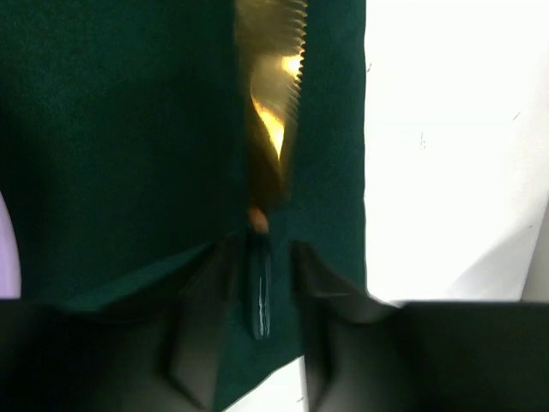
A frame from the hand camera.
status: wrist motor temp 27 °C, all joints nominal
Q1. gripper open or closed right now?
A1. Open, fingers apart

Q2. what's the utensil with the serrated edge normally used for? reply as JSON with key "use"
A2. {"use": "cutting food"}

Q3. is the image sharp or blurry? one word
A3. Blurry

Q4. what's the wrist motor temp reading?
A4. 27 °C

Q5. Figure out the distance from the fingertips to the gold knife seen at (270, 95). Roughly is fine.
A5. ~0.06 m

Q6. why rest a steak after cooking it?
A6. So it keeps its juices

